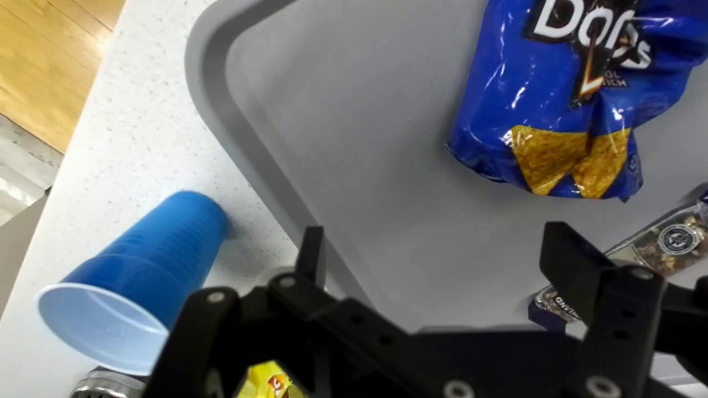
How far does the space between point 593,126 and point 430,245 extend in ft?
0.517

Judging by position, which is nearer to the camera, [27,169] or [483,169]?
[483,169]

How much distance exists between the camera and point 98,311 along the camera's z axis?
0.962 ft

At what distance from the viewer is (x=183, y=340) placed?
8.9 cm

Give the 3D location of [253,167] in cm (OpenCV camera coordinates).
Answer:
(-7.4, -1.9, 28.8)

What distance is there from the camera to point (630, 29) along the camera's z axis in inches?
6.65

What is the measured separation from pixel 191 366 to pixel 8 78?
1.737 meters

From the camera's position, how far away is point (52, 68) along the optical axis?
1291mm

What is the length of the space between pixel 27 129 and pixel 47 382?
4.048 ft

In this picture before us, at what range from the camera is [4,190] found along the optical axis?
5.420 feet

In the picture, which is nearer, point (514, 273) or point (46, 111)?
point (514, 273)

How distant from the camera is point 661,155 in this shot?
0.246m

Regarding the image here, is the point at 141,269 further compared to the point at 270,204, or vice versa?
the point at 270,204

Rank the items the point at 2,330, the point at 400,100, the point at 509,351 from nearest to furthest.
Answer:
the point at 509,351 < the point at 400,100 < the point at 2,330

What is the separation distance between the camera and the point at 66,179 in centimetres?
35.1

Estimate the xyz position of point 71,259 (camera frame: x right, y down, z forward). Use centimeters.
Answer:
(-29.5, 6.7, 41.6)

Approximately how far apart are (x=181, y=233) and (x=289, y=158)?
9.5 centimetres

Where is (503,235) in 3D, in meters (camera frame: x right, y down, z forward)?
(0.108, 0.030, 0.300)

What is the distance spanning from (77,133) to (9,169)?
5.557 feet

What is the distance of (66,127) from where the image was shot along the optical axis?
1.416 m

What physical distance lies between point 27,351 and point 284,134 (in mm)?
543

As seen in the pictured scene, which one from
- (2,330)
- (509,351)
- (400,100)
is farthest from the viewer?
(2,330)

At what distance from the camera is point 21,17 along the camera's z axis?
121.1cm
